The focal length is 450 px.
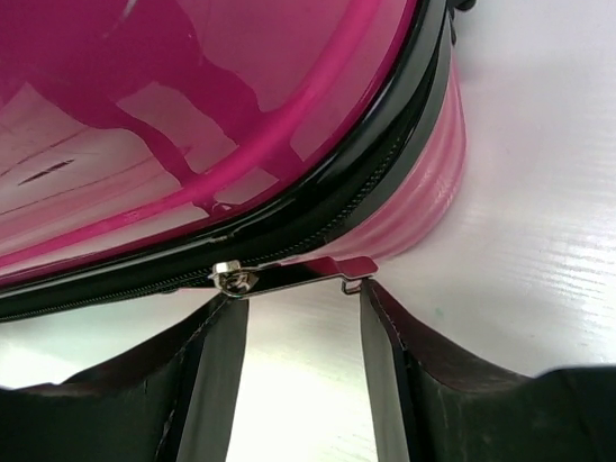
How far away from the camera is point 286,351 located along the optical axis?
0.817ft

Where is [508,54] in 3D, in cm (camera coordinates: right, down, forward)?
(9.9, -8.7, 21.4)

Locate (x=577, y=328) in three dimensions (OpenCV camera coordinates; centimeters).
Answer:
(11.4, 4.1, 18.3)

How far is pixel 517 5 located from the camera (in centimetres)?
21.6

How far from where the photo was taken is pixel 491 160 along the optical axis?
0.211 metres

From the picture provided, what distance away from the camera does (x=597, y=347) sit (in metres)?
0.179

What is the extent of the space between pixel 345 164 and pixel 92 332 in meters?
0.289

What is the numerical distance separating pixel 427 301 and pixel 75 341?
268 millimetres

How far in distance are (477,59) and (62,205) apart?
201 millimetres

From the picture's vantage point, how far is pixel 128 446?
5.9 cm

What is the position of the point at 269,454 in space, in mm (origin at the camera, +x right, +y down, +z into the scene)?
(-21, 123, 244)

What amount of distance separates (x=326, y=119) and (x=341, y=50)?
16 mm

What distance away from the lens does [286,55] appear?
0.281ft

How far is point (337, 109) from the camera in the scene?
99 millimetres

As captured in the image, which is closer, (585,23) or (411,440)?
(411,440)

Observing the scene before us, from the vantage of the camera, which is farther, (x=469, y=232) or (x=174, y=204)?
(x=469, y=232)

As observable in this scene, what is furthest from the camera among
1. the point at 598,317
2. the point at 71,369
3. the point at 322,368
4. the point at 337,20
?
the point at 71,369

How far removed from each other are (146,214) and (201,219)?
0.014 meters

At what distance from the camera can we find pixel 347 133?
0.347 ft

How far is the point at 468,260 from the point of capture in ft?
0.686

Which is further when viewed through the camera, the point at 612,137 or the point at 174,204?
the point at 612,137

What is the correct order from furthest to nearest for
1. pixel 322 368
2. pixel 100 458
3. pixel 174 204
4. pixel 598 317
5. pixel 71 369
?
pixel 71 369 → pixel 322 368 → pixel 598 317 → pixel 174 204 → pixel 100 458

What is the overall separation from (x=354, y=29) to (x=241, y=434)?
23.4cm
